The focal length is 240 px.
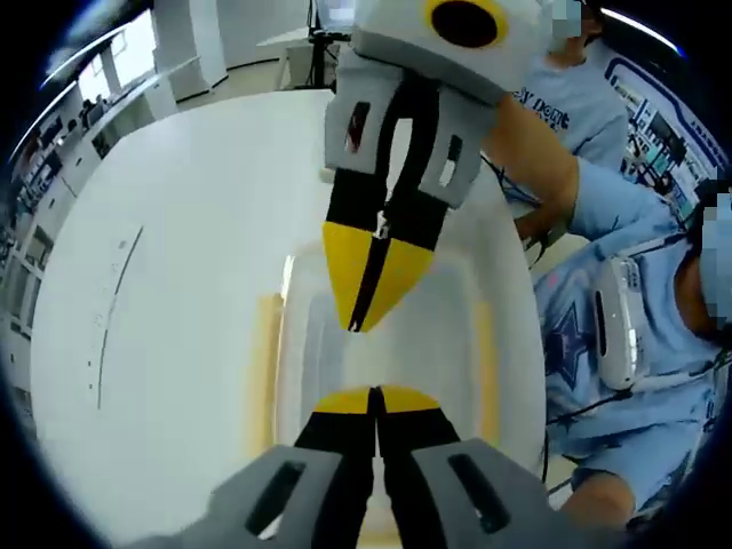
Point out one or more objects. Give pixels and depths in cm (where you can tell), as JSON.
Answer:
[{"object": "yellow latch", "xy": [269, 368]}, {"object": "clear storage box", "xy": [307, 378]}, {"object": "white table", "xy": [172, 286], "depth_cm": 21.2}, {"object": "blue shirt", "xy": [667, 325]}]

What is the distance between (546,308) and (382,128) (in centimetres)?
37.2

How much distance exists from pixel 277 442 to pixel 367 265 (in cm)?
18.0

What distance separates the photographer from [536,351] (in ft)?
0.712

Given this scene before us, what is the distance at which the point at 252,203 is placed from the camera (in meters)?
0.273

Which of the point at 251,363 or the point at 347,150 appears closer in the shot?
the point at 347,150

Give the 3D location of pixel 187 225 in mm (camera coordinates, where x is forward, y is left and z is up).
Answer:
(251, 250, 64)

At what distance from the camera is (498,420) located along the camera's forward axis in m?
0.181

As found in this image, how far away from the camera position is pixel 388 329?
0.711 feet

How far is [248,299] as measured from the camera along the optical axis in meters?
0.218

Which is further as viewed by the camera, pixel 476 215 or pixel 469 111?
pixel 476 215

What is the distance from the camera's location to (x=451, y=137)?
92 millimetres

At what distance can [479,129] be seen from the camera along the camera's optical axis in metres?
0.092

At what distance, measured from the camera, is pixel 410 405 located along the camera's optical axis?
0.277 ft

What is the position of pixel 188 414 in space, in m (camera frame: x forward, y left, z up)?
(0.154, 0.181, -0.139)

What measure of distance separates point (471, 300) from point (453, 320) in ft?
0.109

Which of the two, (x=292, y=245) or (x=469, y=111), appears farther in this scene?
(x=292, y=245)

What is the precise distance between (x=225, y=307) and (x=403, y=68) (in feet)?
0.803
